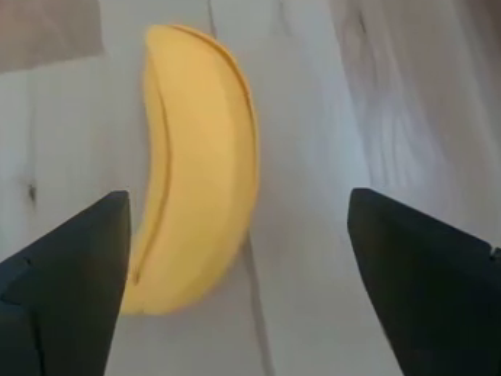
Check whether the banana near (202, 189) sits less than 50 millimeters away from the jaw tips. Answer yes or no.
yes
